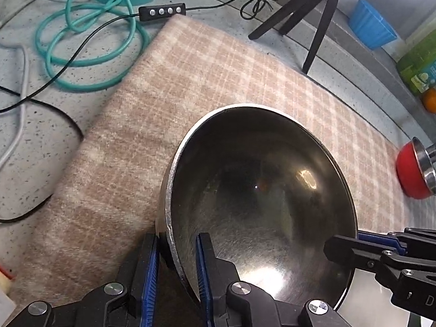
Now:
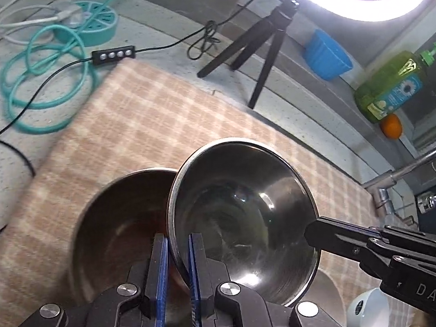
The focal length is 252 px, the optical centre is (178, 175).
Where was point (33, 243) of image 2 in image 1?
[86, 216]
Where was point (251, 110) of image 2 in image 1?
[306, 75]
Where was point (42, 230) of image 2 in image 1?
[97, 200]
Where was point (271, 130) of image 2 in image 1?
[329, 95]
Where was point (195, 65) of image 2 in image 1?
[245, 28]
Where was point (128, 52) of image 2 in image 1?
[178, 9]
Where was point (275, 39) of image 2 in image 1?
[329, 2]
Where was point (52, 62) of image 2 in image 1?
[93, 20]
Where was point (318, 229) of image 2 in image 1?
moved
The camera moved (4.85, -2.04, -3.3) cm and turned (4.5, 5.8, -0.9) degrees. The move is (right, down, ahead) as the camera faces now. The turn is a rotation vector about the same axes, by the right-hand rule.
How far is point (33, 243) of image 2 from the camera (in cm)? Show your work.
Same point in image 1: (86, 216)
Lens distortion: too large to triangulate
Depth by eye ≈ 19.9 cm
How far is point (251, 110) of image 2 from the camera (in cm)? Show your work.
Same point in image 1: (306, 75)
Lens distortion: too large to triangulate
Depth by eye ≈ 43.0 cm
